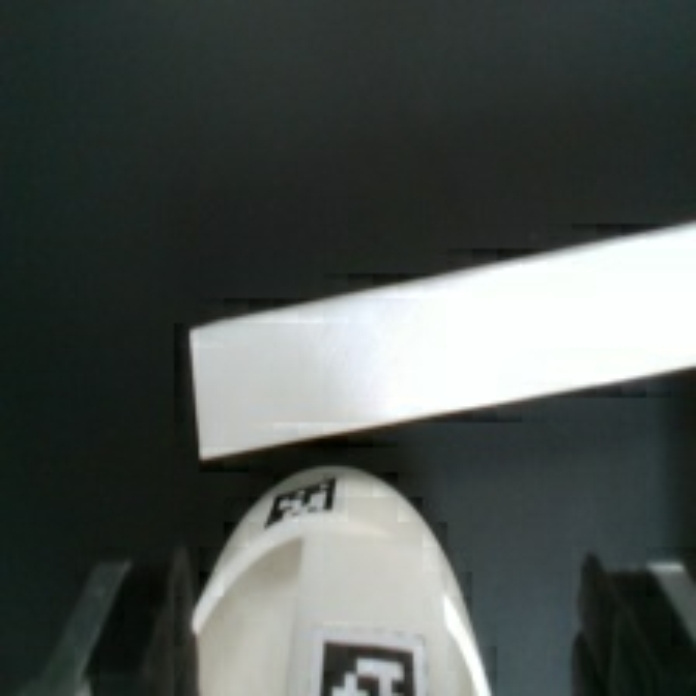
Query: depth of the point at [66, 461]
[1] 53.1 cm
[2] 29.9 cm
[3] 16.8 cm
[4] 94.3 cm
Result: [3] 16.8 cm
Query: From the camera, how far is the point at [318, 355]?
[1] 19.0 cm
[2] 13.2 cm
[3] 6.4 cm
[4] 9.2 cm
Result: [2] 13.2 cm
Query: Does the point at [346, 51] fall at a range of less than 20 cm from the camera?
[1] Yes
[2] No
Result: [1] Yes
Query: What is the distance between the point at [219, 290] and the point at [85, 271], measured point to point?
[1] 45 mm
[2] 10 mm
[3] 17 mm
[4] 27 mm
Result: [1] 45 mm
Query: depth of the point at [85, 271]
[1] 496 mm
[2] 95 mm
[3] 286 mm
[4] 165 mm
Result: [4] 165 mm
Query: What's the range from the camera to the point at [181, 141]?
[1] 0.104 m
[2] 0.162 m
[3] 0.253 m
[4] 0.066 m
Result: [2] 0.162 m
